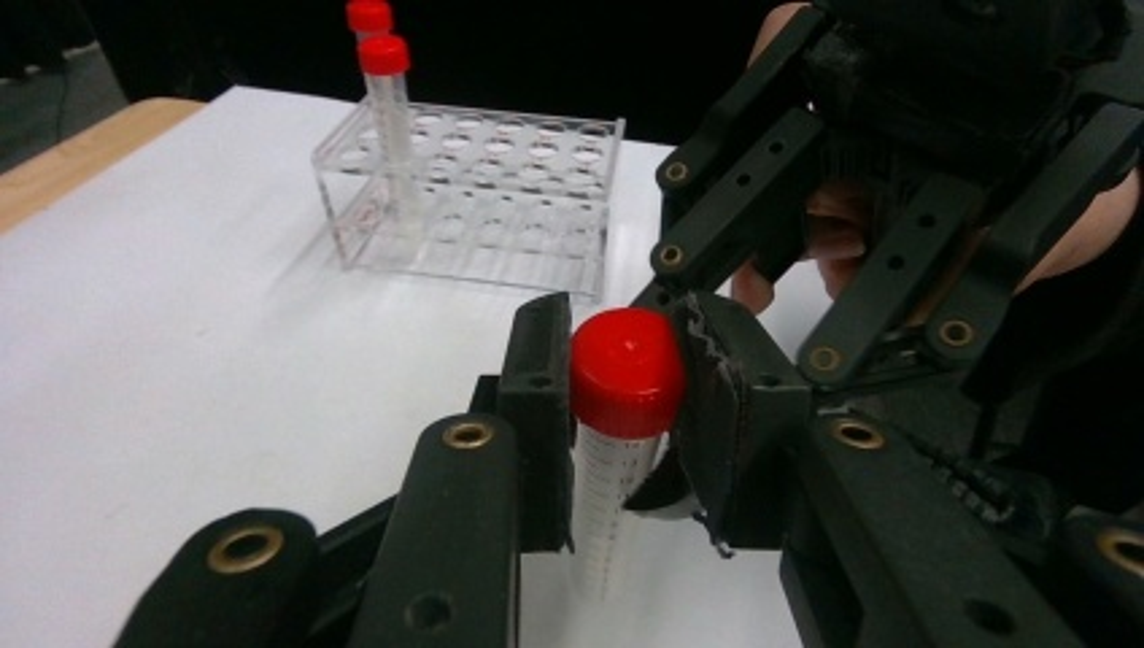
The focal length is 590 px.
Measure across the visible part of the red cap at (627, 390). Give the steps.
True size ≈ 2.1 cm
Opposite edges: (627, 309), (627, 438)
Size in the image = 438 − 309 = 129 px
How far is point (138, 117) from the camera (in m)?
0.506
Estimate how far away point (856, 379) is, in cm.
11.0
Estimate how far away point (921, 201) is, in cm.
11.3
